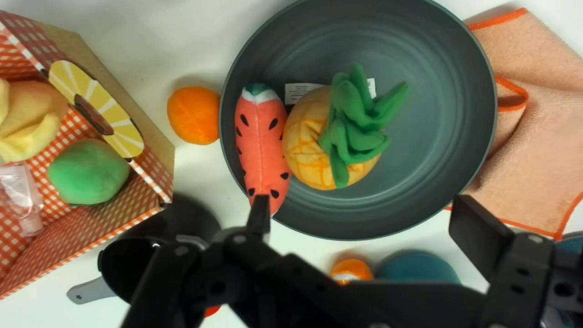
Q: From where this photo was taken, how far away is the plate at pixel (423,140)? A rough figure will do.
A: About 34 centimeters
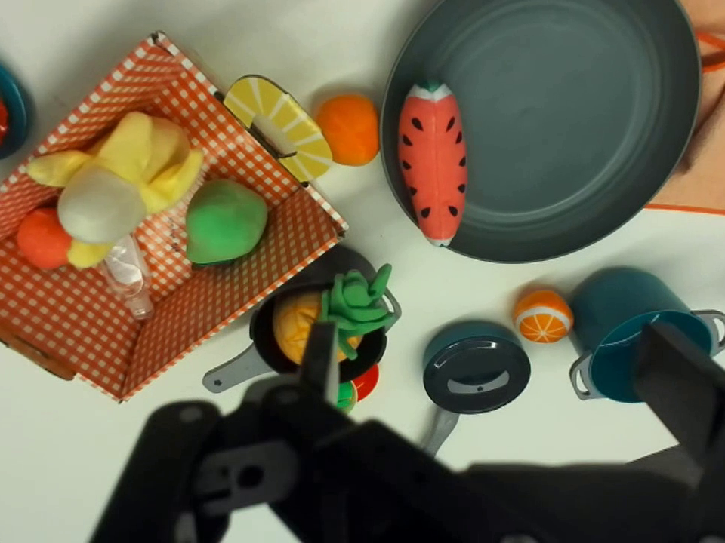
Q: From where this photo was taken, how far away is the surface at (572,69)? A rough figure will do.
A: About 44 centimeters
